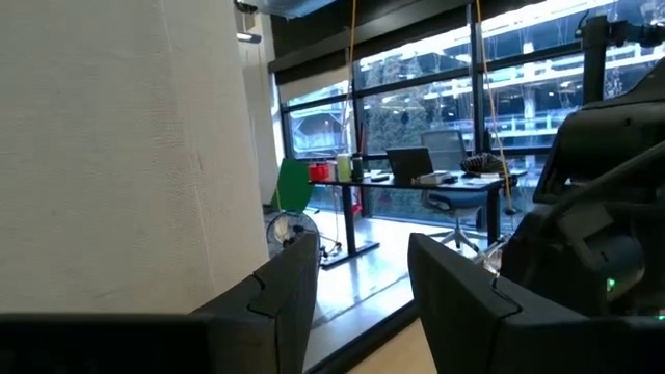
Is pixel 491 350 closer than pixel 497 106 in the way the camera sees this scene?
Yes

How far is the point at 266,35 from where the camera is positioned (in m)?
4.003

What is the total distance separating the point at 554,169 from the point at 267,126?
176.05 inches

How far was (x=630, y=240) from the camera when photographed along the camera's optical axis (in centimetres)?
19.3

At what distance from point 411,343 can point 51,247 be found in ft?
1.457

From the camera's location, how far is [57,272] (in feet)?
0.287

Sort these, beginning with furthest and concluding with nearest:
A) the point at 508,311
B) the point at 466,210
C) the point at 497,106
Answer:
the point at 497,106 → the point at 466,210 → the point at 508,311

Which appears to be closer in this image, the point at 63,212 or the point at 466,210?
the point at 63,212

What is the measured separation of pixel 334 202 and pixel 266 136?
1347mm

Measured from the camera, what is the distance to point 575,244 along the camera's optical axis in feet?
0.627

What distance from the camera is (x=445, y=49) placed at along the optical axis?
319.4cm

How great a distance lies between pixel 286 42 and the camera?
3906 mm

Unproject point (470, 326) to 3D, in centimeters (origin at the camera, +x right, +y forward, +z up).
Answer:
(3.1, 7.8, -3.2)

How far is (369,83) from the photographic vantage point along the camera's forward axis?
363.2 cm

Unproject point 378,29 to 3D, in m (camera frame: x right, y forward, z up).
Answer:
(0.423, 3.278, 1.572)

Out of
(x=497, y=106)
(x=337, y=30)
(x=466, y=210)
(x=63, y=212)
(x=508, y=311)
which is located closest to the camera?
(x=508, y=311)

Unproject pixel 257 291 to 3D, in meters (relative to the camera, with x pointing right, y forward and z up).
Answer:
(-0.015, 0.066, -0.020)

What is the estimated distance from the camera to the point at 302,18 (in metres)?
3.735

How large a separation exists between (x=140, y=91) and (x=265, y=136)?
4.607 metres

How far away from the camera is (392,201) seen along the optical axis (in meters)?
3.950

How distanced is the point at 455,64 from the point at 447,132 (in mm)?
658

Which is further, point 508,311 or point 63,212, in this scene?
point 63,212

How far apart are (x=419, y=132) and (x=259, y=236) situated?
11.505 feet
